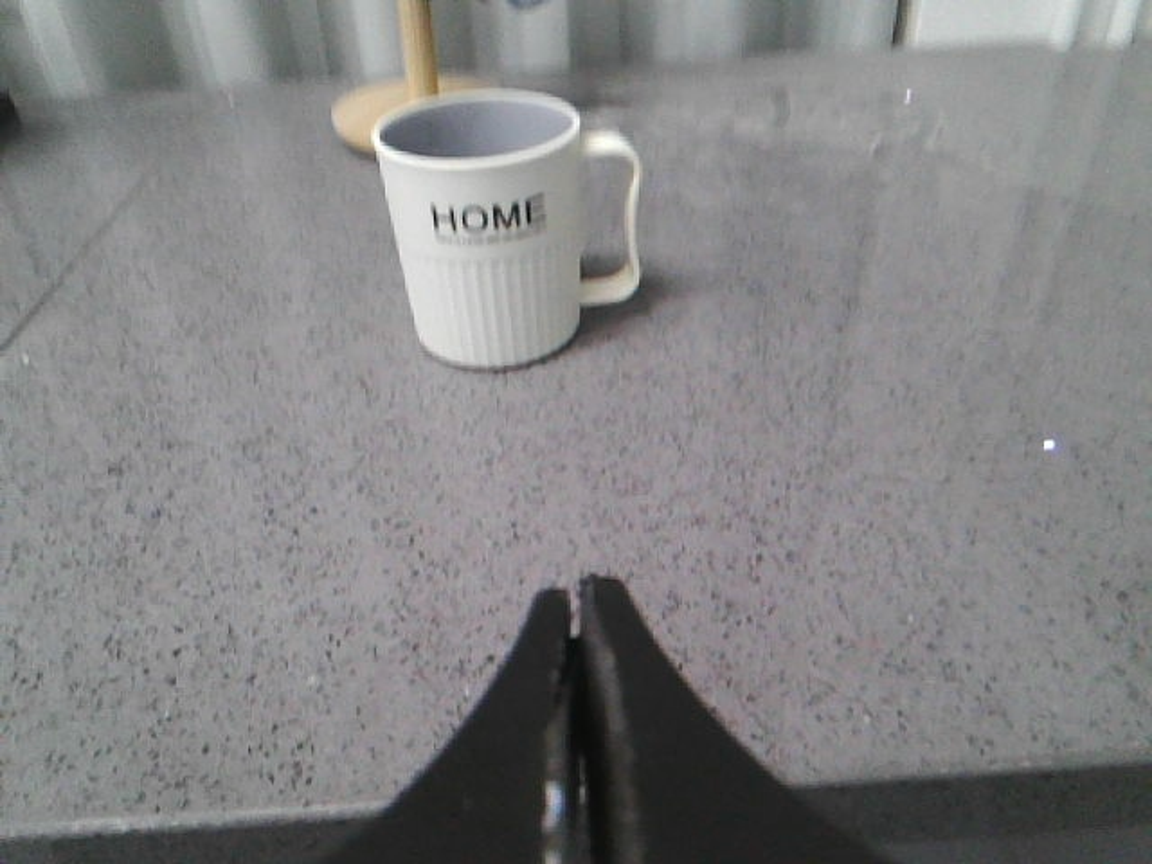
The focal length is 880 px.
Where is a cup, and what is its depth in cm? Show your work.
Position in the image: (486, 261)
Edge pixels: (492, 91), (551, 351)
Span in the image = sqrt((551 - 492)^2 + (351 - 91)^2) = 267 px
Physical span ≈ 11.5 cm
Depth = focal length * physical span / span in the image = 880 * 11.5 / 267 = 37.9 cm
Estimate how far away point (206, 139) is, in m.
0.622
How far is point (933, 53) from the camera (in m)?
0.723
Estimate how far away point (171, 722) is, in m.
0.256
